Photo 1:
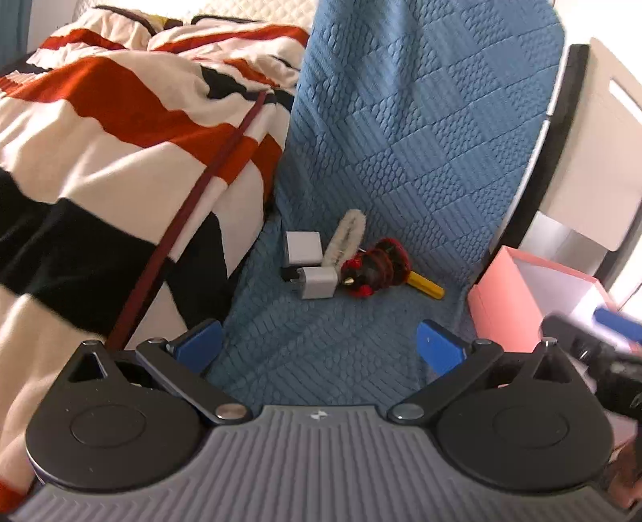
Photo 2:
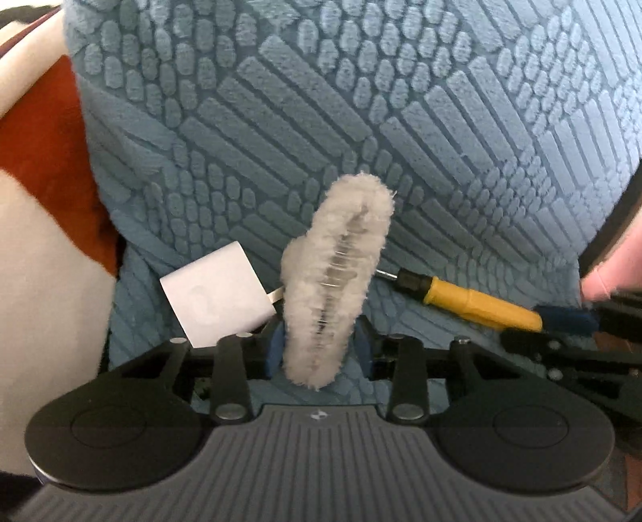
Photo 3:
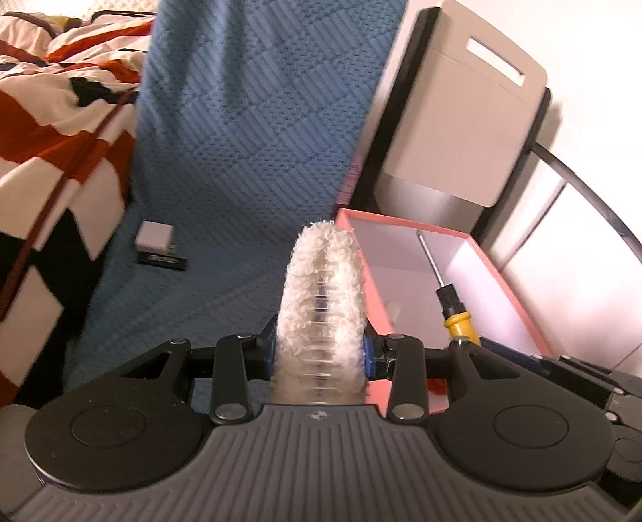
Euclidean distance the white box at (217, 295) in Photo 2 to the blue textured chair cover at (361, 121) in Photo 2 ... 11.0 cm
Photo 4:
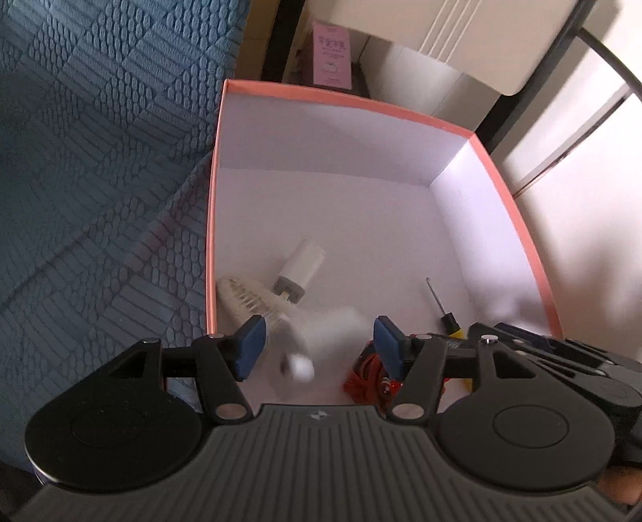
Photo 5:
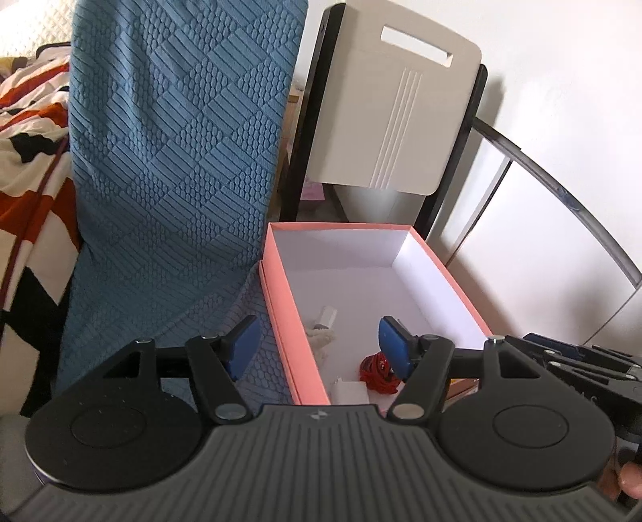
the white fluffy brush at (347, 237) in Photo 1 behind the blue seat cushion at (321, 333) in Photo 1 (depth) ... 6.8 cm
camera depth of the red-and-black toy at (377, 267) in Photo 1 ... 39.5 cm
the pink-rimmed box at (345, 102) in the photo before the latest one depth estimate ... 25.2 cm
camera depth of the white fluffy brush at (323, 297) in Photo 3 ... 11.3 cm
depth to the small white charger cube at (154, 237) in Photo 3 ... 41.5 cm
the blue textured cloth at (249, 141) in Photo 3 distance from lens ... 40.5 cm
